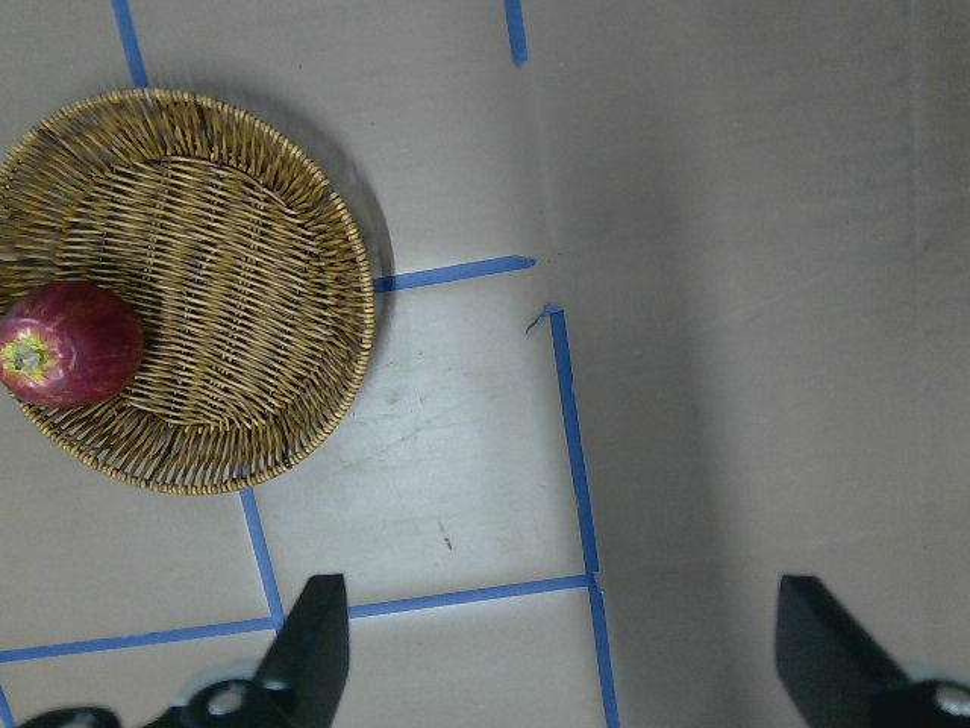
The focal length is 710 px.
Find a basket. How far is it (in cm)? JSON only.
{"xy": [167, 197], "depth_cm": 45.7}
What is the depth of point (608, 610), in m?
0.537
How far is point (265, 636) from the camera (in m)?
0.547
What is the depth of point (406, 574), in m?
0.531
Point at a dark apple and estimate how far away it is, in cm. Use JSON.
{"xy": [71, 340], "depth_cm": 40.9}
